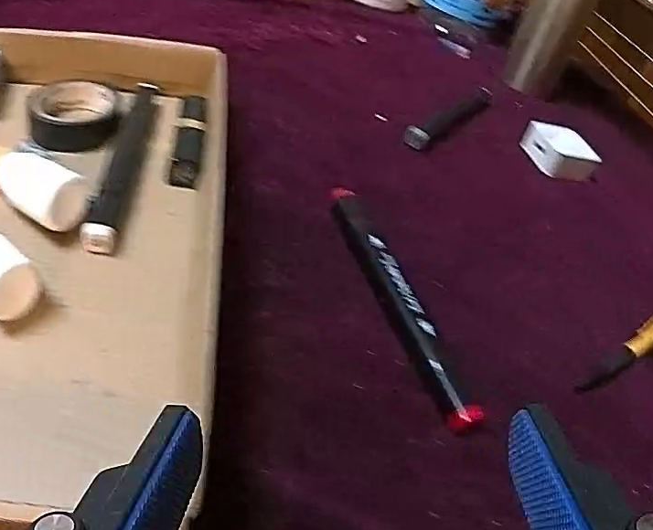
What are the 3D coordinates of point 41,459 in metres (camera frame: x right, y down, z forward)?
(-0.097, 0.065, 0.165)

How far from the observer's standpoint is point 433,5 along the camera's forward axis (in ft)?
1.948

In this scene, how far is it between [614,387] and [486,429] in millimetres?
90

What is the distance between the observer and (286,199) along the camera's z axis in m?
0.303

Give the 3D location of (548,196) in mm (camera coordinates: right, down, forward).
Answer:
(162, -51, 387)

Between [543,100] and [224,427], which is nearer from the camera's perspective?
[224,427]

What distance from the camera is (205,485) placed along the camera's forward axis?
0.569 ft

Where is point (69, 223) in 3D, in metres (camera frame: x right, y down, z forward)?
(-0.115, -0.019, 0.231)

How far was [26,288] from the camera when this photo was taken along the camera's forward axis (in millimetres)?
199

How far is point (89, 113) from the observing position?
1.016 ft

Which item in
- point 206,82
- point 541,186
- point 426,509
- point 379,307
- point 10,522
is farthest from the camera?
point 541,186

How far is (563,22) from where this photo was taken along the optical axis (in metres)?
0.477

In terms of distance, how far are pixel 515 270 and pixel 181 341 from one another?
194mm

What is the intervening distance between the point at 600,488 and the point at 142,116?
295 mm

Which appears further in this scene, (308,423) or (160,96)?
(160,96)

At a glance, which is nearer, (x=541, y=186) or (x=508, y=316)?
(x=508, y=316)

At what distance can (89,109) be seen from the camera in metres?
0.313

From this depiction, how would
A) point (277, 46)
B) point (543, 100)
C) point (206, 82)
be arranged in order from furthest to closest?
point (543, 100) → point (277, 46) → point (206, 82)

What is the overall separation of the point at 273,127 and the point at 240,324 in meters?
0.168

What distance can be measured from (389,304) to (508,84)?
38.2 cm

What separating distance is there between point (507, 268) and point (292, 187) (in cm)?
13.0

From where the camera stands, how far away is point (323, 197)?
0.313 metres

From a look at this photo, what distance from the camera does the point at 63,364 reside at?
0.194 meters
